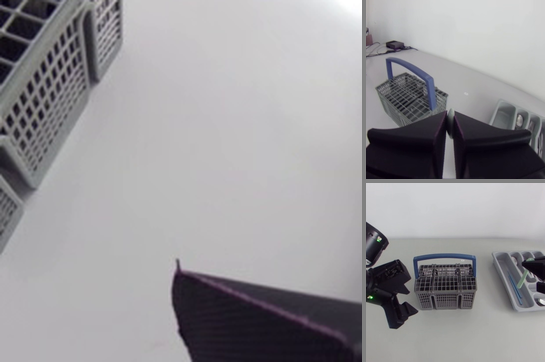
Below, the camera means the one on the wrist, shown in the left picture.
Of the pair the point at [252, 229] and the point at [292, 88], the one farther out is the point at [292, 88].
From the lens, the point at [327, 65] is about 34.8 centimeters away.
The estimated depth of the point at [338, 88] from the camera is 34.1 centimeters.
The point at [296, 76] lies at roughly 33.7 centimeters from the camera.
The point at [311, 97] has a depth from the camera of 33.2 centimeters.
The point at [254, 4] lies at roughly 35.8 centimeters from the camera.
